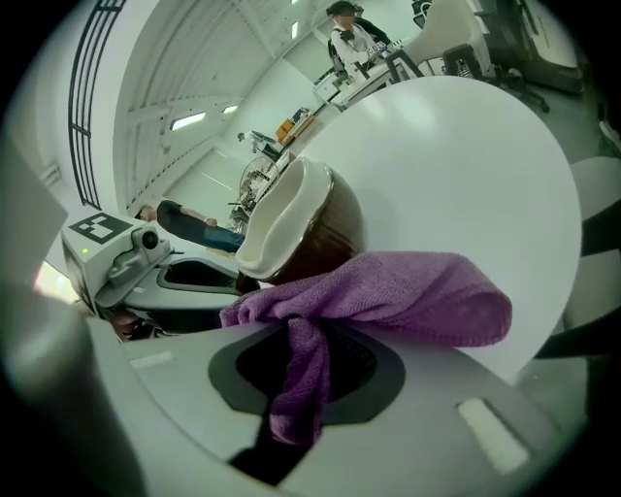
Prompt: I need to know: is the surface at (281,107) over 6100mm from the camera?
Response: No

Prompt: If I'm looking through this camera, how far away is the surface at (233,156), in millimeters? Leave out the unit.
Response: 4468

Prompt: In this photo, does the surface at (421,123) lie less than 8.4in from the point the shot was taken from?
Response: Yes

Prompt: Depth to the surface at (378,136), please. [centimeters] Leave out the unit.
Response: 15.8

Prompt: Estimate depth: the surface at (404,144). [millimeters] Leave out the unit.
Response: 122

